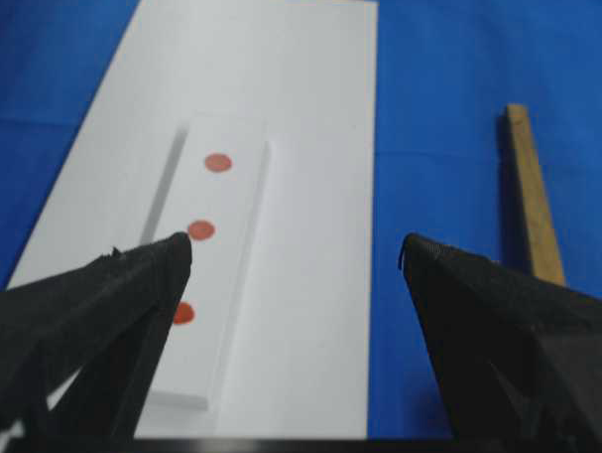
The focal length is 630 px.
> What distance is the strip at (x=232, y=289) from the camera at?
37.0 centimeters.
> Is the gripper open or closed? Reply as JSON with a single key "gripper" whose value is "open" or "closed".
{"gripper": "open"}
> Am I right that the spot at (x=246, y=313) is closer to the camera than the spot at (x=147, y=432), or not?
Nope.
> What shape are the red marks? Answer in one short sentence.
The red marks are round.
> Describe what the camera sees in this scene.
A white board lies on a blue cloth, and on it is a long white piece marked with three red dots. A narrow wooden-looking stick lies on the cloth to the right. Two dark gripper fingers reach in from the lower left and lower right.
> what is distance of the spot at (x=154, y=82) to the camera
51.3 centimeters.
